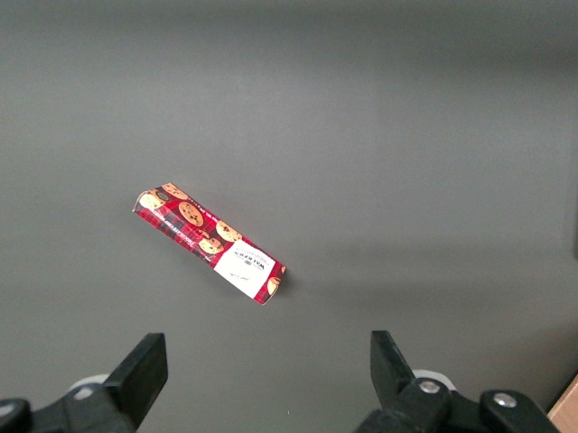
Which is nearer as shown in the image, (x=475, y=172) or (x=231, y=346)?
(x=475, y=172)

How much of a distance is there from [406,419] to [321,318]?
517 mm

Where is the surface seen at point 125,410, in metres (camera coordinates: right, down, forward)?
(-0.050, 0.058, 0.105)

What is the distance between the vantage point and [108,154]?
0.54 metres

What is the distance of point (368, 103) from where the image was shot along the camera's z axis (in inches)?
20.65

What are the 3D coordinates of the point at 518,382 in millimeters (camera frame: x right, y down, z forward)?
(401, 284, 614)

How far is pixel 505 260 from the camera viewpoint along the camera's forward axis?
1.850 ft

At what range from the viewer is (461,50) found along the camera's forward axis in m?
0.51

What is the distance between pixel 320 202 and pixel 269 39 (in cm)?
25.2

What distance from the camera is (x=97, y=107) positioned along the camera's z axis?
1.734 ft

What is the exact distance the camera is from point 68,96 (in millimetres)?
527

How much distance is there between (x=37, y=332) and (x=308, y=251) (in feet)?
1.57

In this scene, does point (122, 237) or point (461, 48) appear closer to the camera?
point (461, 48)

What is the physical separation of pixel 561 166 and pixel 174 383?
0.73 metres

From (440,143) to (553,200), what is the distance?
0.21 metres

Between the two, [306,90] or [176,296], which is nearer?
[306,90]

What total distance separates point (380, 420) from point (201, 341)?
56.2cm

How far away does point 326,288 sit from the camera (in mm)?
574

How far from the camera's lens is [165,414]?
0.62m

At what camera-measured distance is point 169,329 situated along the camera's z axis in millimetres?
595

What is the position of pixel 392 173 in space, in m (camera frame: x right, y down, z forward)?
(0.156, -0.074, 0.542)
